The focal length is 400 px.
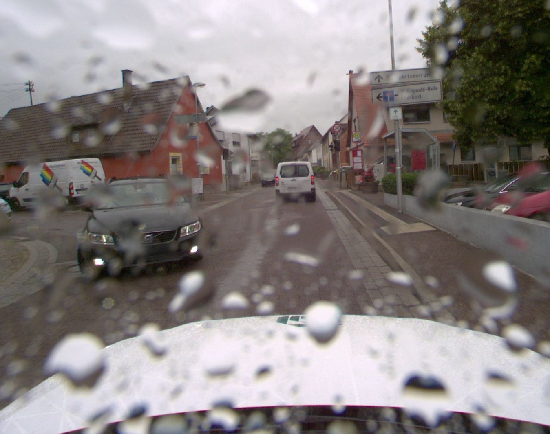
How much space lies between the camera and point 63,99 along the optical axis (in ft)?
104

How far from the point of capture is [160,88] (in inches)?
1055

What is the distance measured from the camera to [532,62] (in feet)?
36.7

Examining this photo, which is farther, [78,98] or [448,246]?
[78,98]

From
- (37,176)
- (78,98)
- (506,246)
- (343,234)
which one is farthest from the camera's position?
(78,98)

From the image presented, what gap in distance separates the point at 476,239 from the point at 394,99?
4966 mm

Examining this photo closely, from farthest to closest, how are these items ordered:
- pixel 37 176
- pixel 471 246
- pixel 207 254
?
pixel 37 176 → pixel 207 254 → pixel 471 246

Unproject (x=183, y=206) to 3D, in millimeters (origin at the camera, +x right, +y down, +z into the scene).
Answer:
(-1370, -178, 6161)

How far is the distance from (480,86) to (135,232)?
11644mm

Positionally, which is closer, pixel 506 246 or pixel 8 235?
pixel 506 246

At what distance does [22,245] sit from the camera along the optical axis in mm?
9803

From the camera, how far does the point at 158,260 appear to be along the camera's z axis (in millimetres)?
6061

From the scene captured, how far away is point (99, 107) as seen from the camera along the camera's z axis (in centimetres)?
2844

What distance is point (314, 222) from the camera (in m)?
10.7

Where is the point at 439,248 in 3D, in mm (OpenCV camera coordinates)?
(2445, 458, 5791)

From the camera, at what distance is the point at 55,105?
1237 inches

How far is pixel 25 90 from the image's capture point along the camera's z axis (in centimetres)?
3426

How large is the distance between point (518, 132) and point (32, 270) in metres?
13.9

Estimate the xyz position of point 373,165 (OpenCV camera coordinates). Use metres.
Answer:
(5.24, -2.71, 20.29)

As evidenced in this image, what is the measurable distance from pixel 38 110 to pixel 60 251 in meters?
29.1

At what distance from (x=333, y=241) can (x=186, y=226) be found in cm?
300

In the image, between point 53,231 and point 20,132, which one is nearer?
point 53,231

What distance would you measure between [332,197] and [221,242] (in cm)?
1053
